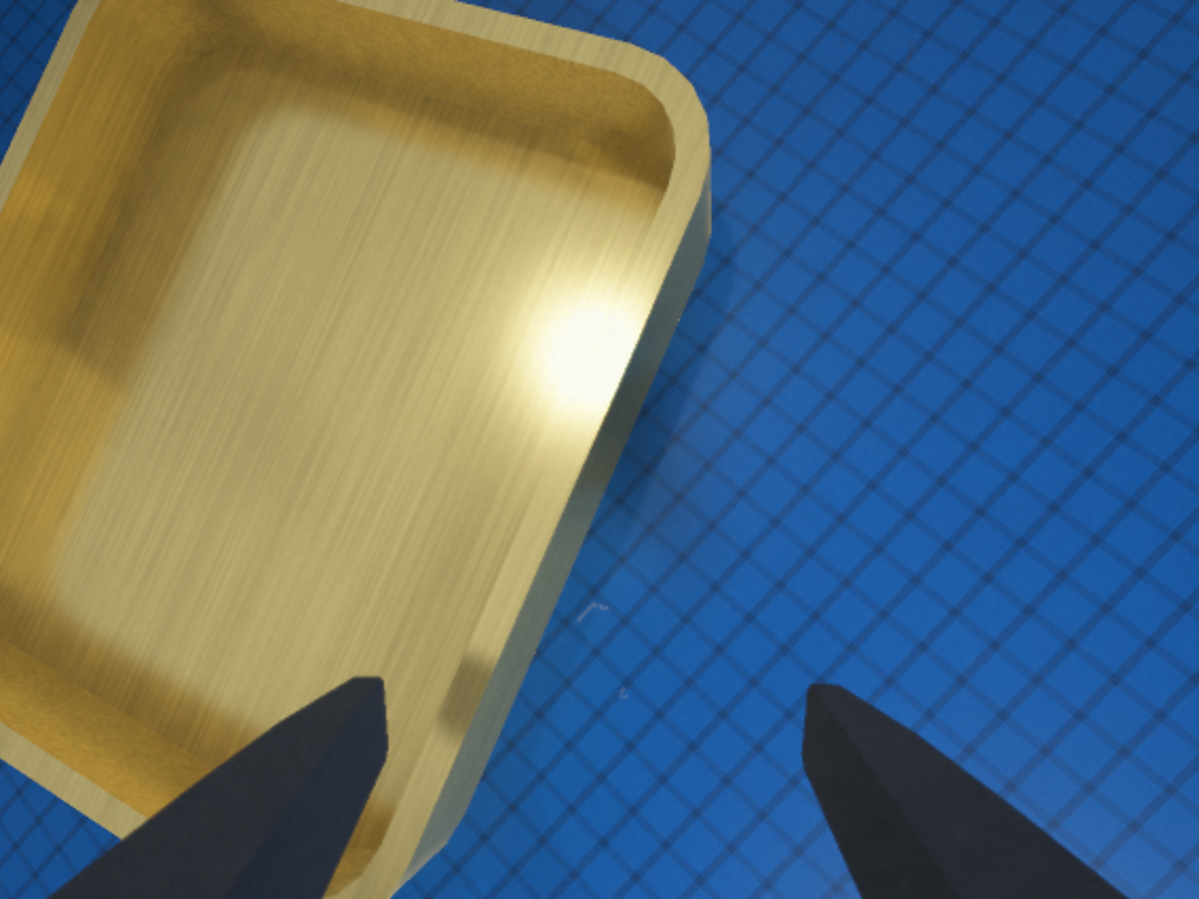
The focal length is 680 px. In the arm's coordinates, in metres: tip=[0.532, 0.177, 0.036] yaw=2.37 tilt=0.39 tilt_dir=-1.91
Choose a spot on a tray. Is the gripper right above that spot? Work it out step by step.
Tray: pixel (286, 391)
Going straight down, the gripper lands at: (624, 683)
Gap right in the picture: about -0.094 m
Gap up in the picture: about 0.076 m
Picture right, in the arm's axes = (cos(yaw), sin(yaw)) = (cos(2.37), sin(2.37)) = (-0.717, 0.697)
Picture up, in the arm's axes = (-sin(yaw), cos(yaw)) = (-0.697, -0.717)
Move = gap right * picture right + gap up * picture up = -0.094 * (-0.717, 0.697) + 0.076 * (-0.697, -0.717) = (0.014, -0.120) m
New position = tip + move = (0.532, 0.177) + (0.014, -0.120) = (0.546, 0.057) m
Distance to move = sqrt(0.014^2 + (-0.120)^2) = 0.121 m
Lined up (within 0.02 m)? 0.121 >= 0.02, so no
